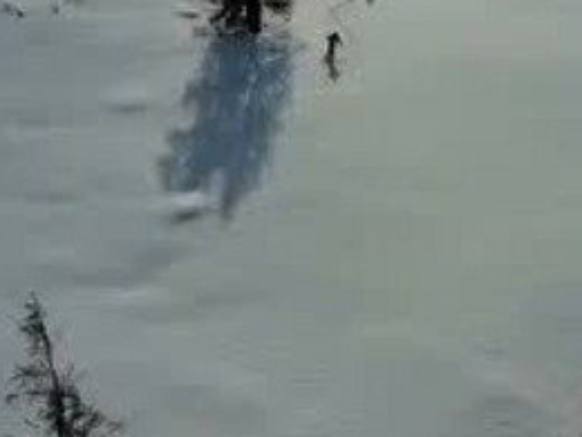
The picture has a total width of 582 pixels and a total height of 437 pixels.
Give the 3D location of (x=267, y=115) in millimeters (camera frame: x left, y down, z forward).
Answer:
(883, -3905, 58804)

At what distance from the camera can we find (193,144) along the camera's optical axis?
56586 mm

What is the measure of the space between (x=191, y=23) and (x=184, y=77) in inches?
301

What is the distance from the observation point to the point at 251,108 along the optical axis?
195 feet

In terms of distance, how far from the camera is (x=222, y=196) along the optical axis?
171 ft

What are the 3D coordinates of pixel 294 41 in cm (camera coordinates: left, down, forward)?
(-15, -763, 6676)

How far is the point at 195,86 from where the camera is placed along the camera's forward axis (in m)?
62.1

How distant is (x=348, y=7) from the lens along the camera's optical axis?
239 feet

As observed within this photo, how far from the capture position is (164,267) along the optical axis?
4756 cm

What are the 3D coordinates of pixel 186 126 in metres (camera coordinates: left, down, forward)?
(3.87, -3.43, 58.24)

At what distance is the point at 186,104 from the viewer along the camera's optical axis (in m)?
60.4

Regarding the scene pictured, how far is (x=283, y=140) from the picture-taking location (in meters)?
56.7

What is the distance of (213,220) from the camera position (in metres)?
50.4
